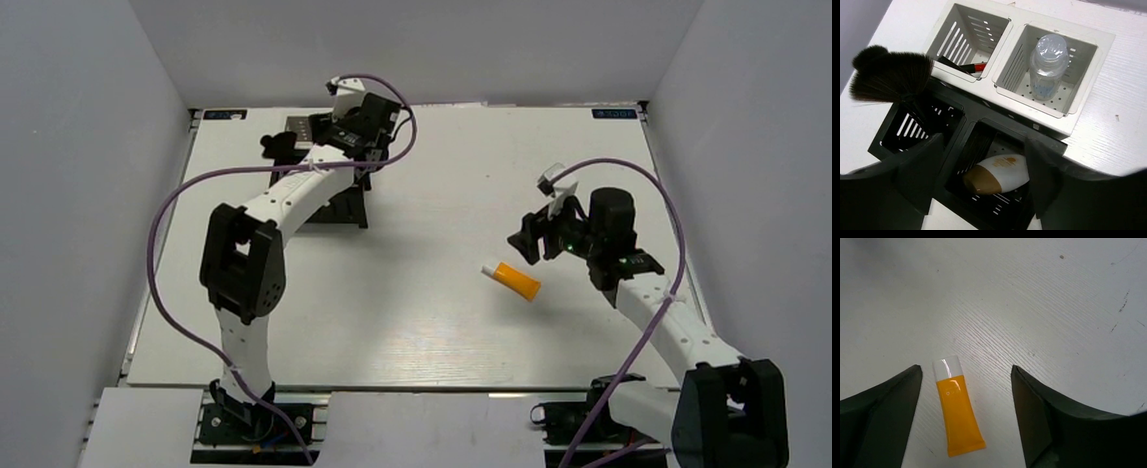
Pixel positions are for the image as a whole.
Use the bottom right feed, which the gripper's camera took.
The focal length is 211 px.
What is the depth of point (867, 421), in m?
0.075
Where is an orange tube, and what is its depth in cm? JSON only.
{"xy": [956, 413], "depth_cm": 24.9}
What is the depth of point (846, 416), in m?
0.063
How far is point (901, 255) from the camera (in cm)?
32.8
